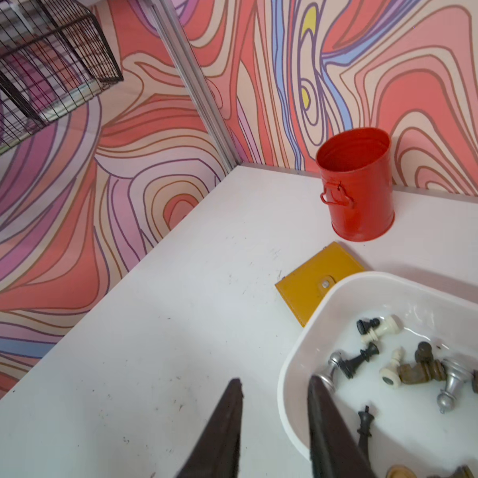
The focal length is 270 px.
Q: In which lateral direction, left or right, does the small white pawn @ (x=389, y=372) sit relative to the gripper?
A: right
Q: In which lateral direction, left or right, does the red cup @ (x=351, y=158) sit relative to the gripper?
A: right
Q: How far forward, along the gripper's axis, is the small white pawn @ (x=389, y=372) from the tips of the jaws?
A: 0.117 m
